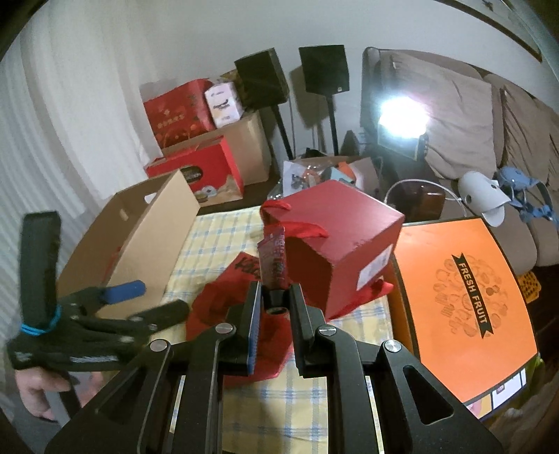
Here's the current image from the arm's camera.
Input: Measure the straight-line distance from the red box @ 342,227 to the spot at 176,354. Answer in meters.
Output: 0.180 meters.
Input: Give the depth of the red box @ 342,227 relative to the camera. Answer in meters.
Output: 0.204 meters.
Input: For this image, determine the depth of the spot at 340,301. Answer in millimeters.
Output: 220 millimeters.
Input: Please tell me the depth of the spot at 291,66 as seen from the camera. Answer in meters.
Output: 0.792 meters.
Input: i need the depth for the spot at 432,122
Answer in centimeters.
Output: 56.3 centimeters.
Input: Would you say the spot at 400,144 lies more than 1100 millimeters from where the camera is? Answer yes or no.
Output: No.
